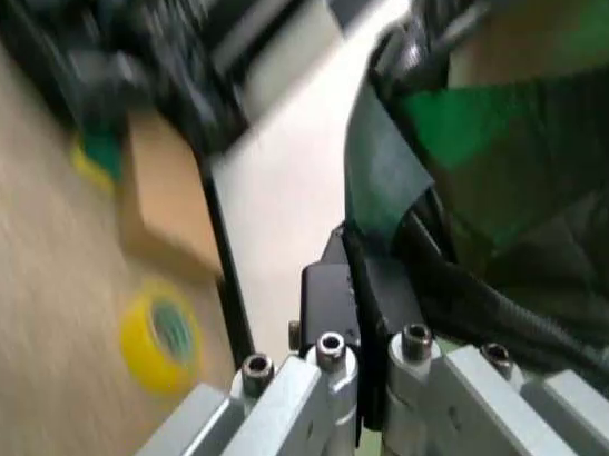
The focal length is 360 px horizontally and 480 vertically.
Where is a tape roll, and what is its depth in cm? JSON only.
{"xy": [160, 336], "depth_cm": 51.9}
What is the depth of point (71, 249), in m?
0.495
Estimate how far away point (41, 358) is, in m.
0.396
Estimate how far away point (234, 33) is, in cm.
114.3
